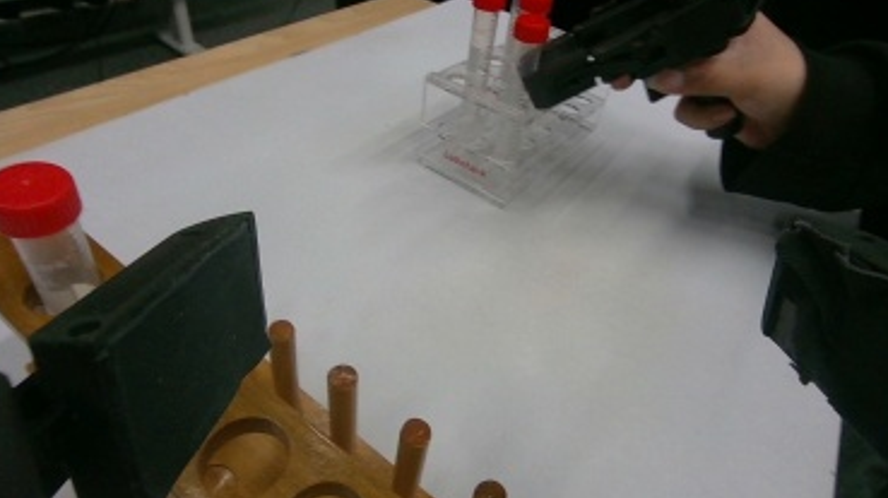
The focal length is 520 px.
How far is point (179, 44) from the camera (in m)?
1.701
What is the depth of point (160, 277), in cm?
6.6
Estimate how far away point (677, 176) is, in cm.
43.2
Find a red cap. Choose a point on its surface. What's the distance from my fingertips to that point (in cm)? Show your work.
Where the fingertips would meet: at (509, 249), depth ≈ 11.4 cm
Red cap: at (30, 198), depth ≈ 14.0 cm
Ahead = object depth − fingertip depth = 14.0 − 11.4 = 2.6 cm
Right of the fingertips ≈ -12.7 cm
Down from the fingertips ≈ -1.2 cm
Distance = √(ahead² + right² + down²) = √(2.6² + (-12.7)² + (-1.2)²) = 13.0 cm
